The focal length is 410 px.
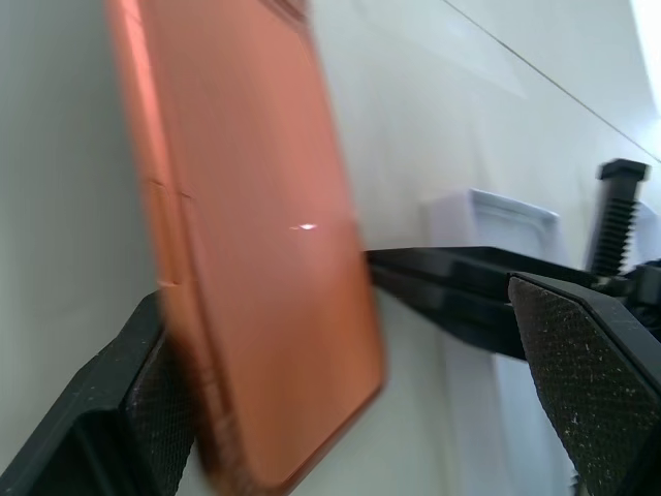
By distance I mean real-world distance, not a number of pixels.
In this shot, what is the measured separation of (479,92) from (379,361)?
0.602ft

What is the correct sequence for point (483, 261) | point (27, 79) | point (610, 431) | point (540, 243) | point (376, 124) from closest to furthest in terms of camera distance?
point (610, 431) < point (27, 79) < point (483, 261) < point (376, 124) < point (540, 243)

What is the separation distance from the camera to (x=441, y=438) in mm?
161

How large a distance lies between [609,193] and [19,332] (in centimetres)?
18.3

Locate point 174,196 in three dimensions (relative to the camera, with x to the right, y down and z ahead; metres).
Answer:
(-0.026, -0.009, 0.067)

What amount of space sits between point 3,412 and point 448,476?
0.150m

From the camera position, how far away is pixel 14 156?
81 mm

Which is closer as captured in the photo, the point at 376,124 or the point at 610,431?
the point at 610,431

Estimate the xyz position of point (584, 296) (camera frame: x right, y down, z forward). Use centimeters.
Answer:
(4.7, 0.9, 7.5)

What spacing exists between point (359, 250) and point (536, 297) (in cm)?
6.1

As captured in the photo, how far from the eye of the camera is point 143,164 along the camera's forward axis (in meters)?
0.068

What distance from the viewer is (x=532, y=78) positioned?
0.305 meters

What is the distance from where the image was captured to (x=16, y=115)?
8.2 centimetres

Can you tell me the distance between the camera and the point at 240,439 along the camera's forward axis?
0.232 ft

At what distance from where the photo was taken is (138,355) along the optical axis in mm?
64

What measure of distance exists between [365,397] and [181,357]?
0.249 feet

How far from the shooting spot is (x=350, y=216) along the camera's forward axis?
0.471ft

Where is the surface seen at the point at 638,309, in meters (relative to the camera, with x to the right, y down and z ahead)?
(0.104, 0.020, 0.136)

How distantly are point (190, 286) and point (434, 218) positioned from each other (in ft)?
0.440

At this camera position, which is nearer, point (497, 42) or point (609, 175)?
point (609, 175)

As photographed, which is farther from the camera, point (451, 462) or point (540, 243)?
point (540, 243)

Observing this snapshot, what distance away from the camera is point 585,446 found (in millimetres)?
69

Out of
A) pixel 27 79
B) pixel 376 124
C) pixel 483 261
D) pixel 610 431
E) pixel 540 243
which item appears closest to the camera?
pixel 610 431
